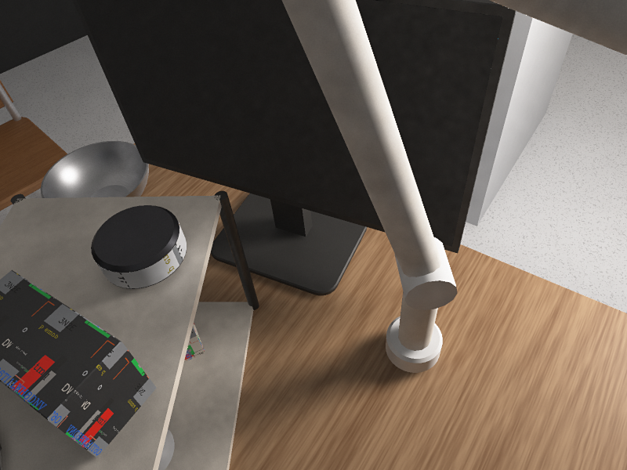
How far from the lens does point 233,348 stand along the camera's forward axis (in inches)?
26.29

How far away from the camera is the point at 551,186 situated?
6.659 feet

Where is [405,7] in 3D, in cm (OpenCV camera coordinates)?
(8.3, -20.5, 44.2)

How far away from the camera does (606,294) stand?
167.7 centimetres

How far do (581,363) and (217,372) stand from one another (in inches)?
18.45

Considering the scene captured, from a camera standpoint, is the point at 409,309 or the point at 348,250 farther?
the point at 348,250

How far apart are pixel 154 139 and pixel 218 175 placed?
0.376 feet

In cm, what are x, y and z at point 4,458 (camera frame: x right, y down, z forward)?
(-23.7, 17.1, 37.7)

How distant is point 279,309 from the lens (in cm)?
71.5

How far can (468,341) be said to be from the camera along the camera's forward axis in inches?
25.99

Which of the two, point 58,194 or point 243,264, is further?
point 58,194

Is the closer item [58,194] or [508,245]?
[58,194]

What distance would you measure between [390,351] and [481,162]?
1.237 metres

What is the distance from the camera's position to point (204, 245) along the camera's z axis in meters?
0.504

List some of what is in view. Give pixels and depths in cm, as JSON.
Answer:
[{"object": "box", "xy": [67, 366], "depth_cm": 33.6}, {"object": "monitor", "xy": [280, 125], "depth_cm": 61.8}, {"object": "can", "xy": [139, 247], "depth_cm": 46.2}, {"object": "bowl", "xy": [97, 172], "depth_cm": 91.7}]

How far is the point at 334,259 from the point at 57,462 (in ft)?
1.520

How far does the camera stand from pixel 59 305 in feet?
1.213

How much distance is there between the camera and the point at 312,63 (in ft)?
1.066
